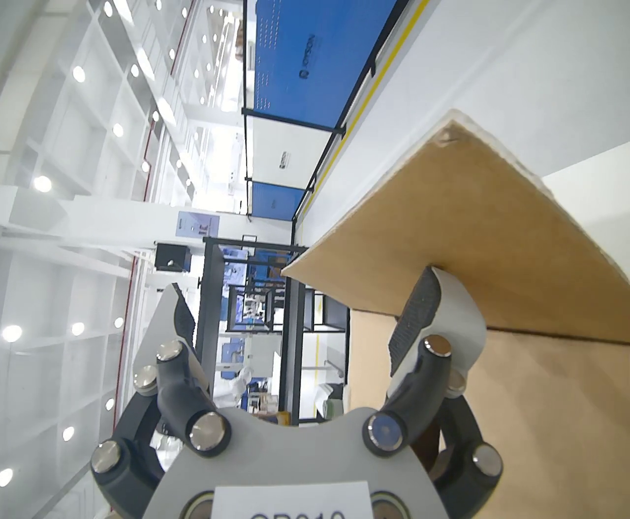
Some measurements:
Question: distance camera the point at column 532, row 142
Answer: 77.4 cm

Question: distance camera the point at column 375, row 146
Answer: 196.8 cm

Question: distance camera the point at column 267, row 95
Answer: 222.9 cm

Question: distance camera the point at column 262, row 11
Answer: 155.2 cm

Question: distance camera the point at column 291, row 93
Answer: 221.3 cm

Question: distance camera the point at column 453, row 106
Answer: 115.1 cm

